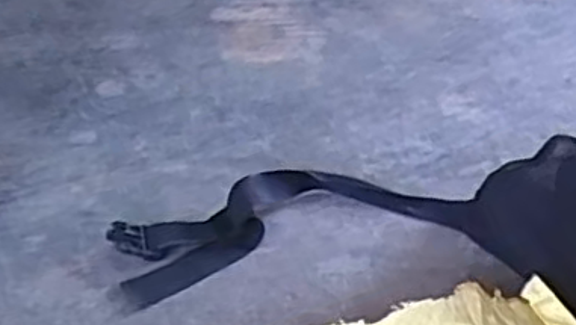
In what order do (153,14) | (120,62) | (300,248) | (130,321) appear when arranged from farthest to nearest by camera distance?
(153,14) → (120,62) → (300,248) → (130,321)

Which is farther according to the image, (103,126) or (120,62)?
(120,62)

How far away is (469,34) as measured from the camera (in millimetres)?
1122

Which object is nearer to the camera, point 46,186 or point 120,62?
point 46,186

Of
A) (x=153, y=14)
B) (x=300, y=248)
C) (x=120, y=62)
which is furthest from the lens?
(x=153, y=14)

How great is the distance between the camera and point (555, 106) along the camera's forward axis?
994 millimetres

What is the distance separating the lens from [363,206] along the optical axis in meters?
0.807

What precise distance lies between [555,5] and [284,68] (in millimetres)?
448

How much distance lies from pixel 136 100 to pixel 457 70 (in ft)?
1.243

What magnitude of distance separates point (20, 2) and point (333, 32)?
39.9cm

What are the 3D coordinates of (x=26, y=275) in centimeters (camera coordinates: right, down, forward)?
(-21.1, 9.2, 70.6)

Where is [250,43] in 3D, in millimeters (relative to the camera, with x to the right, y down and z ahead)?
(-46, -145, 1058)

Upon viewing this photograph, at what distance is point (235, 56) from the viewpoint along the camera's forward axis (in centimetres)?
102.7

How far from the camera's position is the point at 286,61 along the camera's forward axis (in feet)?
3.373

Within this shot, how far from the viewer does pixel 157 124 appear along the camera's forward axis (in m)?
0.898

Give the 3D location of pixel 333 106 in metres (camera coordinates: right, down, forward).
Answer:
(0.049, -0.061, 0.951)

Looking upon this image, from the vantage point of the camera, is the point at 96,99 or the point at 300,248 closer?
the point at 300,248

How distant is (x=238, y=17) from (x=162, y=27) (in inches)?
3.92

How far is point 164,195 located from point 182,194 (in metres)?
0.017

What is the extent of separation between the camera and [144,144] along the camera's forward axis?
0.871 metres

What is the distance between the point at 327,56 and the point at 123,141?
0.291 metres

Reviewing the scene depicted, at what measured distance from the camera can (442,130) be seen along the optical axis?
929mm

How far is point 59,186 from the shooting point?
2.649 ft
